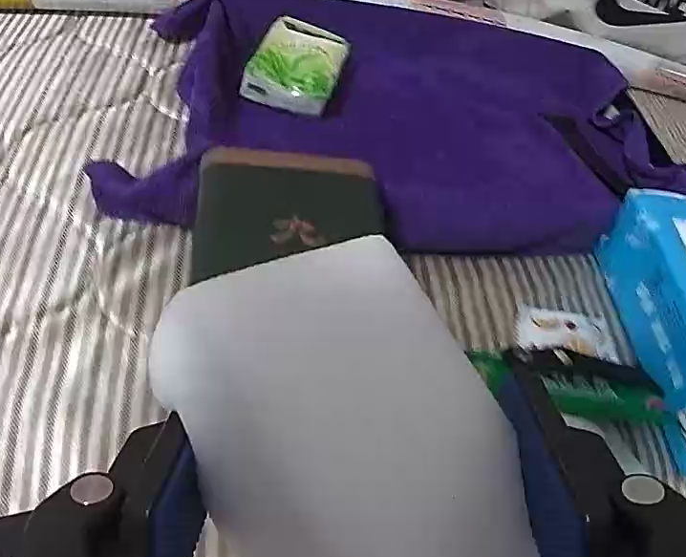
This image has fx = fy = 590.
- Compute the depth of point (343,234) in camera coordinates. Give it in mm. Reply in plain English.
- I'd estimate 228 millimeters.
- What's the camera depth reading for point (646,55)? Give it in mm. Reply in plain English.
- 485 millimeters from the camera.
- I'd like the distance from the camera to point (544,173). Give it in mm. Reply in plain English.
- Roughly 373 millimeters.
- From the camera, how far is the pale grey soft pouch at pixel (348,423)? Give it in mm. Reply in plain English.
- I'd say 102 millimeters.
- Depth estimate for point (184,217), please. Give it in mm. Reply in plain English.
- Point (184,217) sits about 277 millimeters away.
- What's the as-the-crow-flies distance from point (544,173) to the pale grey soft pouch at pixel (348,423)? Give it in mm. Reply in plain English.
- Close to 316 millimeters.
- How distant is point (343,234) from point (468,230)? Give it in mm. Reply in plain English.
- Somewhere around 99 millimeters.
